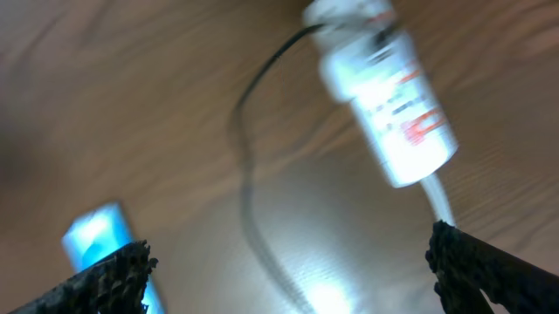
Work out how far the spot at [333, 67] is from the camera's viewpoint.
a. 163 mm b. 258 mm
b.
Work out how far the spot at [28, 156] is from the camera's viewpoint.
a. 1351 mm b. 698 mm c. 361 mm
c.
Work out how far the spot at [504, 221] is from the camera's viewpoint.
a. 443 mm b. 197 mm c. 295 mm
c.
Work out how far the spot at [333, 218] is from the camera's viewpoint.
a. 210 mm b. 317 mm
b.
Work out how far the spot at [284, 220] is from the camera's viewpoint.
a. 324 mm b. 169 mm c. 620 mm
a.
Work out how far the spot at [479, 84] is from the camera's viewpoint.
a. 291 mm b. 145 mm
a.
